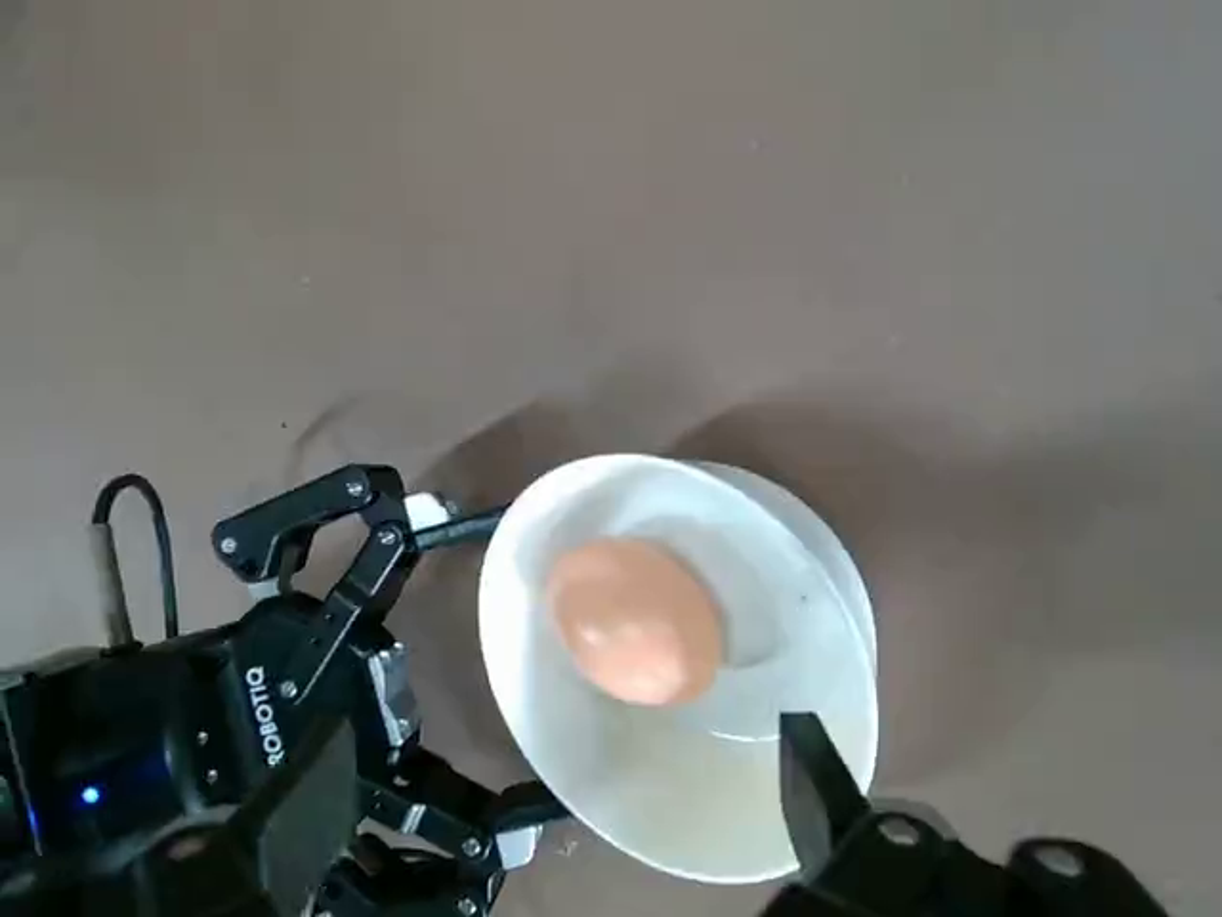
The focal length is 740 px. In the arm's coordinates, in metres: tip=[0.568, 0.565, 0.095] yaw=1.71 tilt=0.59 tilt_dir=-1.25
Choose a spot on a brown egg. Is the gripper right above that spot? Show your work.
Brown egg: pixel (634, 612)
Spot straight below the gripper: (677, 639)
Offset right in the image ≈ -0.011 m
Offset up in the image ≈ 0.007 m
Image right, in the arm's axes = (cos(yaw), sin(yaw)) = (cos(1.71), sin(1.71)) = (-0.139, 0.990)
Image up, in the arm's axes = (-sin(yaw), cos(yaw)) = (-0.990, -0.139)
Move = offset right * image right + offset up * image up = -0.011 * (-0.139, 0.990) + 0.007 * (-0.990, -0.139) = (-0.005, -0.012) m
Goal = tip + move = (0.568, 0.565) + (-0.005, -0.012) = (0.563, 0.553) m
Length of the move = sqrt((-0.005)^2 + (-0.012)^2) = 0.013 m
Lined up (within 0.02 m)? 0.013 < 0.02, so yes
